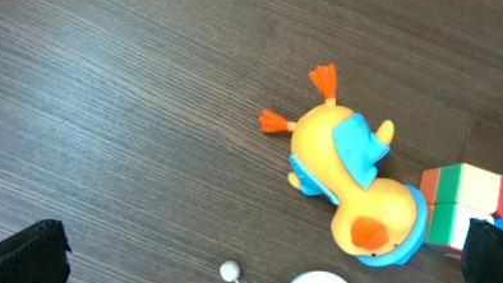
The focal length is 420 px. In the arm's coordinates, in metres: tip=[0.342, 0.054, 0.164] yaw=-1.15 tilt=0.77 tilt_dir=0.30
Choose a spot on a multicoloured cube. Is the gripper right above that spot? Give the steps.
Multicoloured cube: pixel (469, 194)
Spot straight below the gripper: (231, 231)
Offset right in the image ≈ 0.135 m
Offset up in the image ≈ 0.022 m
Image right, in the arm's axes = (cos(yaw), sin(yaw)) = (cos(-1.15), sin(-1.15)) = (0.408, -0.913)
Image up, in the arm's axes = (-sin(yaw), cos(yaw)) = (0.913, 0.408)
Move = offset right × image right + offset up × image up = 0.135 × (0.408, -0.913) + 0.022 × (0.913, 0.408) = (0.075, -0.114) m
Goal = tip + move = (0.342, 0.054) + (0.075, -0.114) = (0.417, -0.060) m
Distance to move = √(0.075² + (-0.114)²) = 0.136 m
Lined up (within 0.02 m)? 0.136 ≥ 0.02, so no
